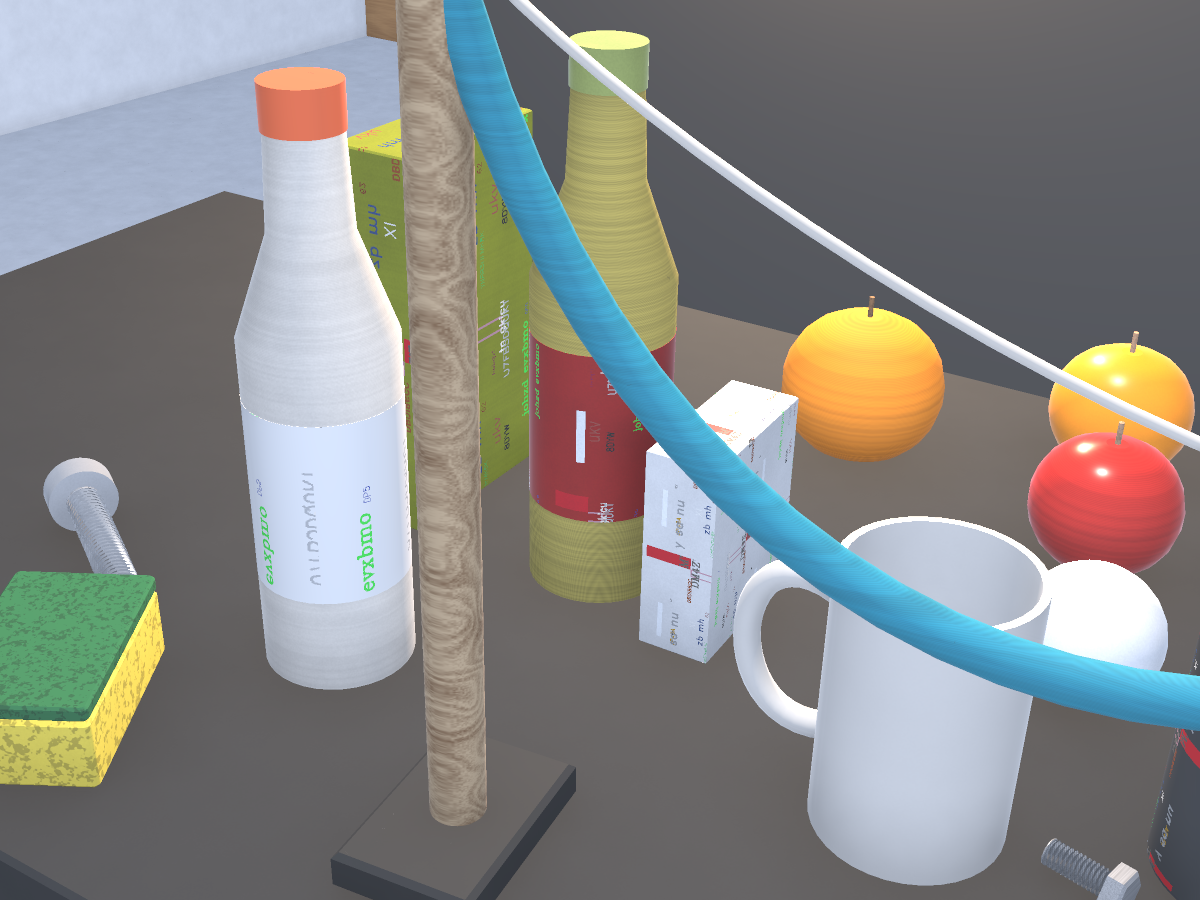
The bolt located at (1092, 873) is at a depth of 50 centimeters.
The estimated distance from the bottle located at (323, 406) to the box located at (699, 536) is 15 centimeters.
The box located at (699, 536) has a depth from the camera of 59 centimeters.
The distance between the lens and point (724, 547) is 60 centimeters.
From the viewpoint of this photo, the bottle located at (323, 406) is 54 centimeters away.
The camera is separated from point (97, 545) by 64 centimeters.
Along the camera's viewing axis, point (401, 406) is 56 centimeters out.
